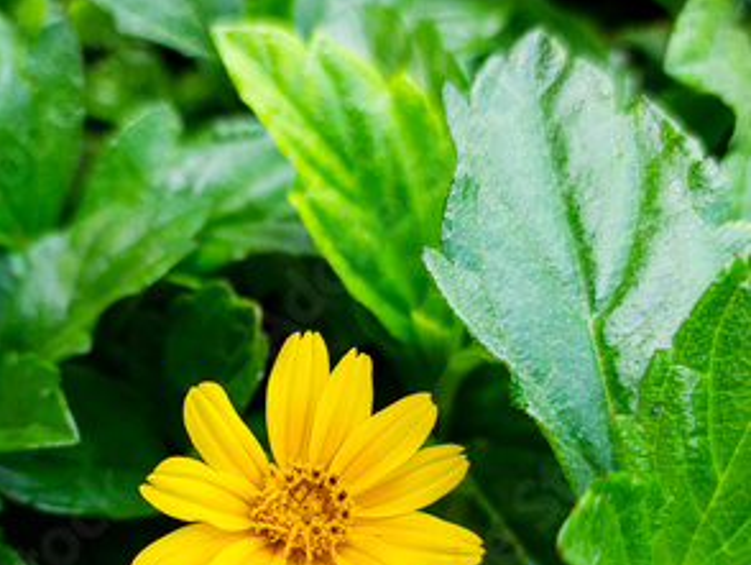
[INFO] the green leaf at pixel x=353, y=162 z-depth (mm): 137
[INFO] sensor-to-surface at x=501, y=77 distance (mm): 130
[INFO] the surface at x=118, y=423 depth estimate (mm): 145
[INFO] camera-to-yellow flower at pixel x=307, y=510 distance (mm): 126
[INFO] sensor-to-yellow petal at pixel x=295, y=394 distance (mm): 127
[INFO] camera-to-yellow disc floret distance (mm): 126
[INFO] straight-line distance the yellow flower at pixel x=307, y=510 to the yellow petal at pixel x=295, y=394 (mm): 9
